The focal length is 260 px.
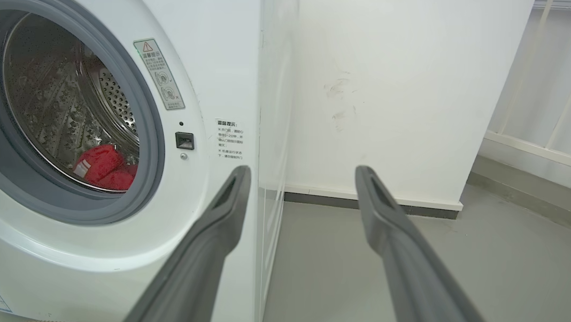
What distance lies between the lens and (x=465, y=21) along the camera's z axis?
73.0 centimetres

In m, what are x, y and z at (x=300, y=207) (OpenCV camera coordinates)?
(0.060, 0.181, 1.046)

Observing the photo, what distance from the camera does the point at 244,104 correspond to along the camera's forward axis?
0.296 metres

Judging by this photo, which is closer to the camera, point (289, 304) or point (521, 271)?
point (289, 304)

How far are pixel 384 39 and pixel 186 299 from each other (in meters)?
0.891

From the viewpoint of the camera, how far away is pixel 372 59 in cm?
81.5

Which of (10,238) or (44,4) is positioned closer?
(44,4)

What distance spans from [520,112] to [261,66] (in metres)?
1.541

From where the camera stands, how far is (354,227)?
3.078 feet

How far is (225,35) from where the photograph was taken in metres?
0.268

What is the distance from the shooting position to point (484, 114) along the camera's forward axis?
824mm

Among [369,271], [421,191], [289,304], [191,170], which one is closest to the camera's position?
[191,170]

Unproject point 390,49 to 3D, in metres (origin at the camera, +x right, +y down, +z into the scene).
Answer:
(0.325, -0.348, 0.795)

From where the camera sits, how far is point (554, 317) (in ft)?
2.036

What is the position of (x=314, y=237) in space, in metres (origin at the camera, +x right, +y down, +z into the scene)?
(0.098, 0.256, 0.887)

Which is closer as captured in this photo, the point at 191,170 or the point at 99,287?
the point at 191,170

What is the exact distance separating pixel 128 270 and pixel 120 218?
9.3cm

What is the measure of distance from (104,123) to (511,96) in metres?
1.703

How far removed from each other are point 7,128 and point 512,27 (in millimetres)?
1223

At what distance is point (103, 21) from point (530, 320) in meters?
1.053

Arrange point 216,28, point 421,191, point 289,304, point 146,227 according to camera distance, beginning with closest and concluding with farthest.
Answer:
point 216,28 < point 146,227 < point 289,304 < point 421,191

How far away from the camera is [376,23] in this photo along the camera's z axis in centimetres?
77.4

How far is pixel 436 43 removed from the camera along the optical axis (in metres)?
0.766
